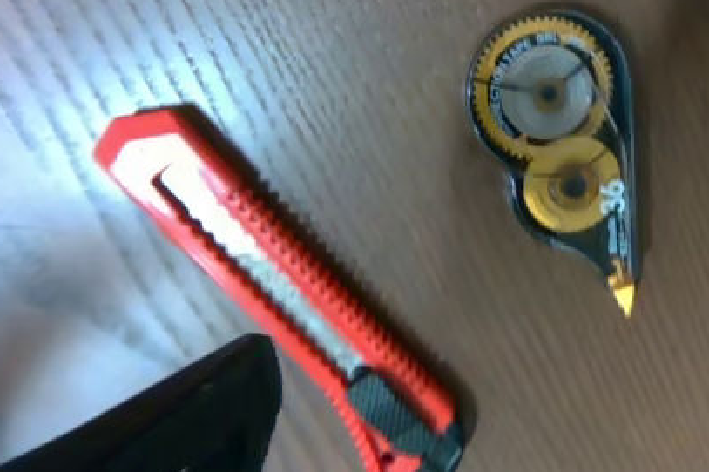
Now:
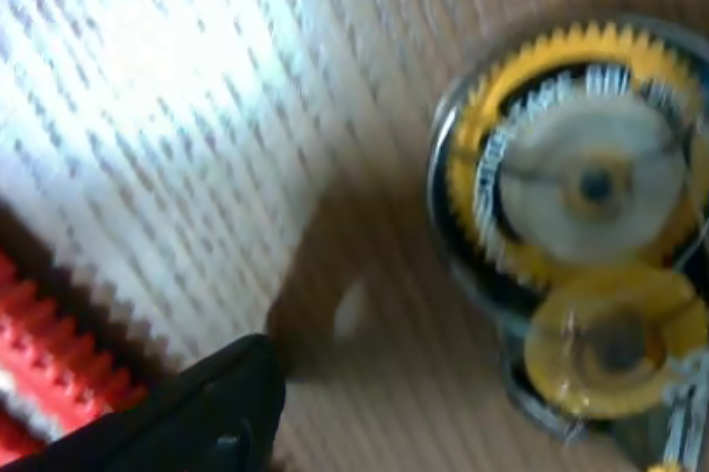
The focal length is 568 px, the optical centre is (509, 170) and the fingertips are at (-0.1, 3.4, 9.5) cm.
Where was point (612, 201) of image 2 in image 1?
[557, 100]
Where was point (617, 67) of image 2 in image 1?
[550, 33]
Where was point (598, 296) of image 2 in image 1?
[557, 155]
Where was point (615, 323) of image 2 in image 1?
[568, 169]
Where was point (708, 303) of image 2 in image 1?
[616, 154]
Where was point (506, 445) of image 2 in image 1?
[519, 270]
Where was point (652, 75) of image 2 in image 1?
[567, 35]
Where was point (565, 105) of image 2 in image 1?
[528, 53]
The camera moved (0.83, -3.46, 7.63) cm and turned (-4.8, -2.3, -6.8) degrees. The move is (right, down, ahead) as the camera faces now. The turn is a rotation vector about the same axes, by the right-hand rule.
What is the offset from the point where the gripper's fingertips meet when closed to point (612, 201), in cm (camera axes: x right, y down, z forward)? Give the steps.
In image 1: (557, 100)
Lens distortion: small
Corrected for the turn = (557, 100) rotated by (4.8, 2.3, 6.8) degrees = (592, 58)
Disparity in y = 58 − 201 = -143 px
Pixels from centre = 58 − 170 = -112 px
Depth = (focal length × move down − pixels from centre × move ahead) ÷ disparity = (568 × (-3.46) − (-112) × 7.63) ÷ (-143) = (-1965.28 − (-854.56)) ÷ (-143) = -1110.72 ÷ (-143) = 7.8 cm
Right of the camera = (x − centre x) × depth ÷ focal length = (612 − 509) × 7.8 ÷ 568 = 1.4 cm
Down from the camera = (y − centre y) × depth ÷ focal length = (201 − 170) × 7.8 ÷ 568 = 0.4 cm
From the fingertips = (right, down, depth) − fingertips = (1.4, 0.4, 7.8) − (-0.1, 3.4, 9.5) = (1.5, -3.0, -1.7) cm
Would closing now pinch that exact spot? no
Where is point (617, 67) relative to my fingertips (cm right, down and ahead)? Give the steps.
In image 1: (550, 33)
Lens distortion: small
Corrected for the turn = (550, 33) rotated by (4.8, 2.3, 6.8) degrees = (594, -12)
Disparity in y = -12 − 67 = -79 px
Pixels from centre = -12 − 170 = -182 px
Depth = (focal length × move down − pixels from centre × move ahead) ÷ disparity = (568 × (-3.46) − (-182) × 7.63) ÷ (-79) = (-1965.28 − (-1388.66)) ÷ (-79) = -576.62 ÷ (-79) = 7.3 cm
Right of the camera = (x − centre x) × depth ÷ focal length = (617 − 509) × 7.3 ÷ 568 = 1.4 cm
Down from the camera = (y − centre y) × depth ÷ focal length = (67 − 170) × 7.3 ÷ 568 = -1.3 cm
From the fingertips = (right, down, depth) − fingertips = (1.4, -1.3, 7.3) − (-0.1, 3.4, 9.5) = (1.5, -4.7, -2.2) cm
Would closing now pinch that exact spot? no
